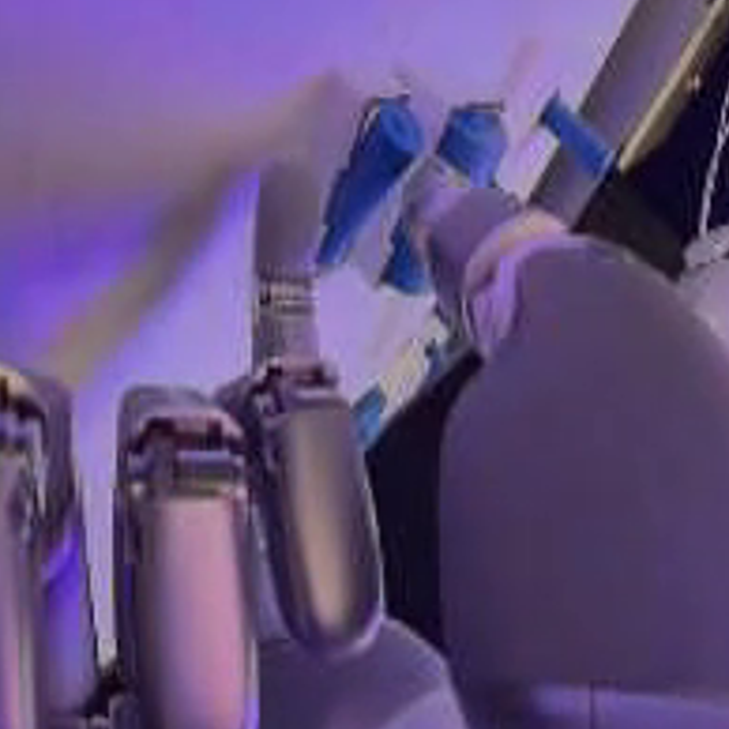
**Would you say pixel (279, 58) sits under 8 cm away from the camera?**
No.

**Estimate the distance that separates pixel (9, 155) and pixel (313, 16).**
7.1 cm.

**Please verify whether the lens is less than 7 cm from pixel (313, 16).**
No.

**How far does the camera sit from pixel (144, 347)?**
13.8 cm.

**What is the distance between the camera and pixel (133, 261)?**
11.4 cm.

